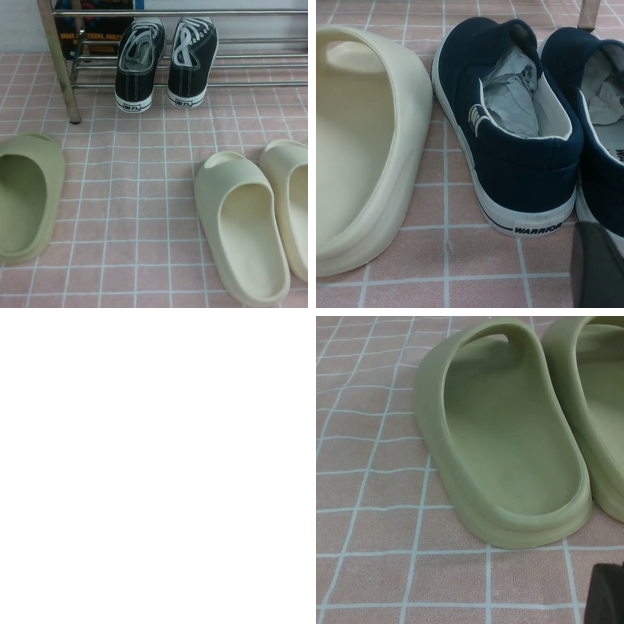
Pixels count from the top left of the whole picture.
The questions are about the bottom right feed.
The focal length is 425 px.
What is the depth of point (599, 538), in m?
0.267
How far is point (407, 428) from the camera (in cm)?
37.2
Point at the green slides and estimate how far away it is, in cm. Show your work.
Position in the image: (508, 439)
Edges: (434, 462), (563, 415)
Size in the image = sqrt((563 - 434)^2 + (462 - 415)^2) = 137 px
Physical size: about 9.6 cm
Depth = focal length * physical size / size in the image = 425 * 9.6 / 137 = 29.8 cm
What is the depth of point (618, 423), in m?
0.314
